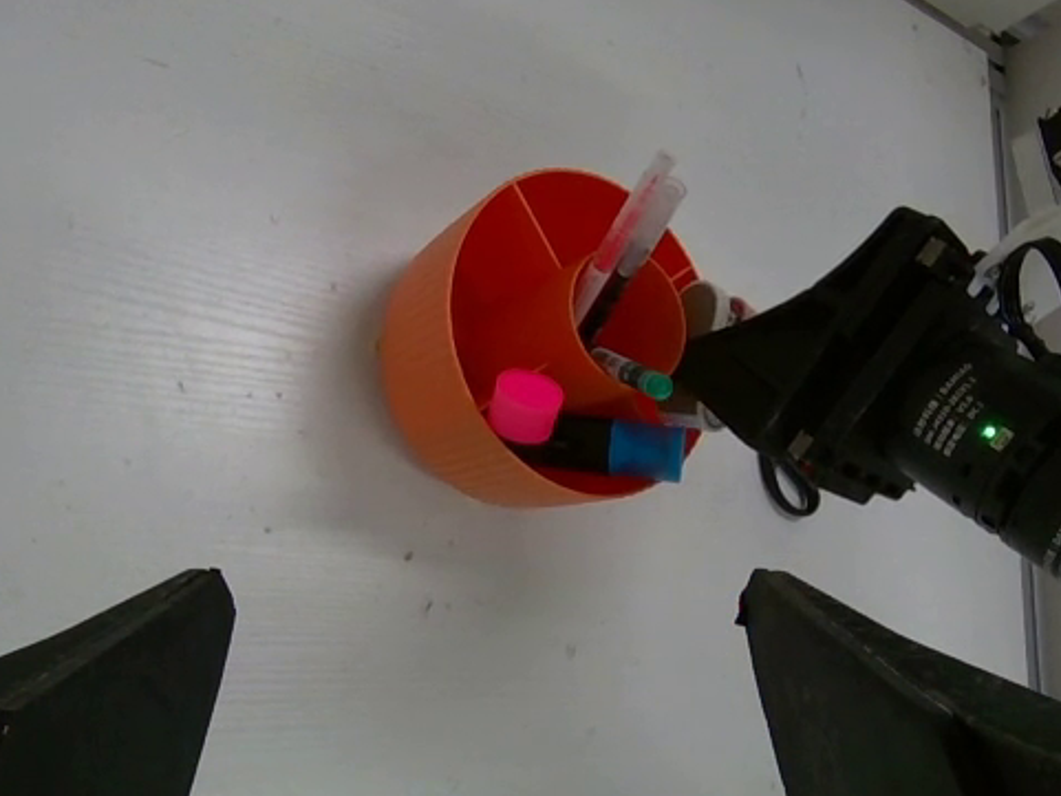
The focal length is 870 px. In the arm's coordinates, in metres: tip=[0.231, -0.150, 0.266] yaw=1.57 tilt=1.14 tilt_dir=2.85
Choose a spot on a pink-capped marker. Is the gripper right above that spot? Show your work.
Pink-capped marker: at (523, 409)
Where the gripper would land: (185, 618)
Gap right in the image ≈ 0.090 m
Gap up in the image ≈ 0.074 m
Image right, in the arm's axes = (cos(yaw), sin(yaw)) = (cos(1.57), sin(1.57)) = (0.001, 1.000)
Image up, in the arm's axes = (-sin(yaw), cos(yaw)) = (-1.000, 0.001)
Move = gap right * image right + gap up * image up = 0.090 * (0.001, 1.000) + 0.074 * (-1.000, 0.001) = (-0.074, 0.090) m
Target = tip + move = (0.231, -0.150) + (-0.074, 0.090) = (0.157, -0.060) m
Length of the move = sqrt((-0.074)^2 + 0.090^2) = 0.117 m
Lined up (within 0.02 m)? 0.117 >= 0.02, so no
